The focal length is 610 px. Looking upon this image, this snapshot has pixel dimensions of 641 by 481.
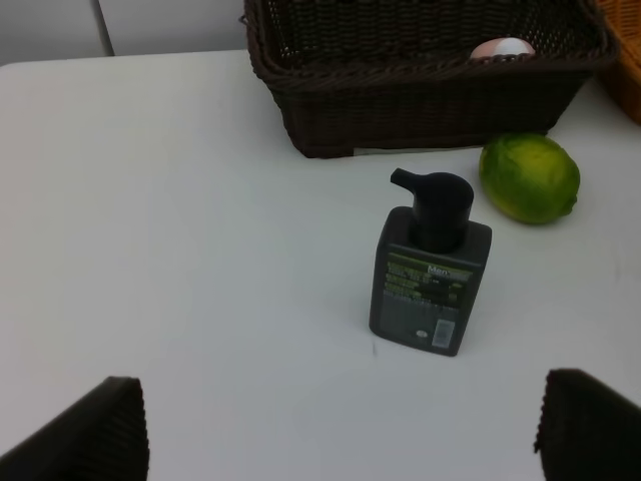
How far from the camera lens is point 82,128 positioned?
55.9 cm

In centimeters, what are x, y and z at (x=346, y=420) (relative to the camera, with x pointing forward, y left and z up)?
(38.3, -1.2, -11.1)

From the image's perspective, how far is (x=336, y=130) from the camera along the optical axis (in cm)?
50.7

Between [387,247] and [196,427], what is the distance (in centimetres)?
16.3

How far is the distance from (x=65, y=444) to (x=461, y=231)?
0.276 m

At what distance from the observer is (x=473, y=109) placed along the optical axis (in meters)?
0.507

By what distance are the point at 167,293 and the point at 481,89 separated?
0.289m

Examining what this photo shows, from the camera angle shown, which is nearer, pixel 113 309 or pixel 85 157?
pixel 113 309

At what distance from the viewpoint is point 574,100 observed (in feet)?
1.954

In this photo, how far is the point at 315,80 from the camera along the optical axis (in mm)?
450

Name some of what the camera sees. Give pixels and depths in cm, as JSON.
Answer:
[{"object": "pink white-capped bottle", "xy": [503, 48], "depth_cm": 51.0}, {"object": "green citrus", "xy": [529, 179], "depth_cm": 46.1}, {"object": "dark grey-green bottle", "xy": [431, 270], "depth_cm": 35.2}, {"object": "dark brown basket", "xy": [421, 91], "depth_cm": 47.9}]

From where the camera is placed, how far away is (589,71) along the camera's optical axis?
0.482 m

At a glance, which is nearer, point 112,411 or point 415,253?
point 112,411

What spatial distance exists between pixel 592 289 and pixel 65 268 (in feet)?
1.280

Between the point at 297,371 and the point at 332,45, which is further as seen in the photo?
the point at 332,45

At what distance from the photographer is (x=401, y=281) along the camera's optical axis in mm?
368

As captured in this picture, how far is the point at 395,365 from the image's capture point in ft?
1.342

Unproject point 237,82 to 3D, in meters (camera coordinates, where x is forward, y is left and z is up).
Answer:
(0.607, 0.088, 0.161)
